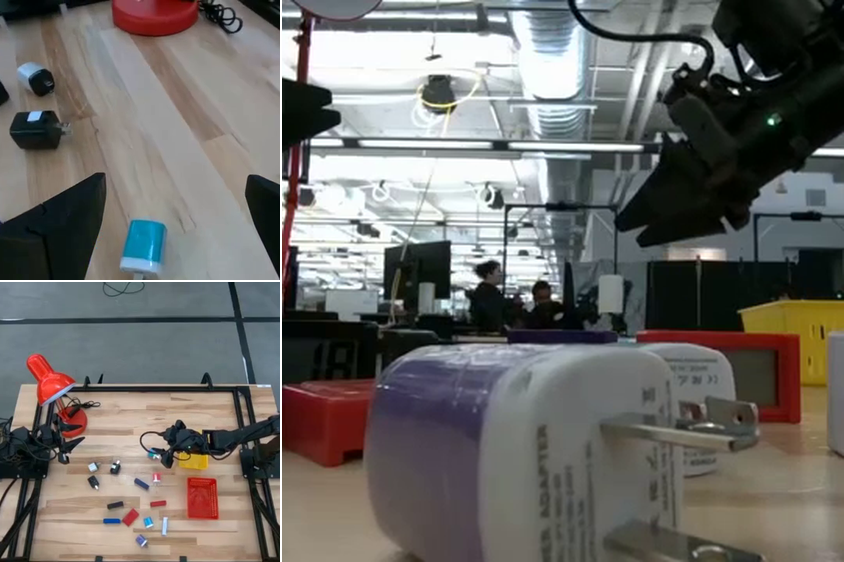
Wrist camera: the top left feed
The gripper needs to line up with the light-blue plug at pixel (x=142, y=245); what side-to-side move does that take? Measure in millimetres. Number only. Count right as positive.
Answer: -18
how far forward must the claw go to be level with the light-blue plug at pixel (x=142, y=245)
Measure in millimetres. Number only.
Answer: 45
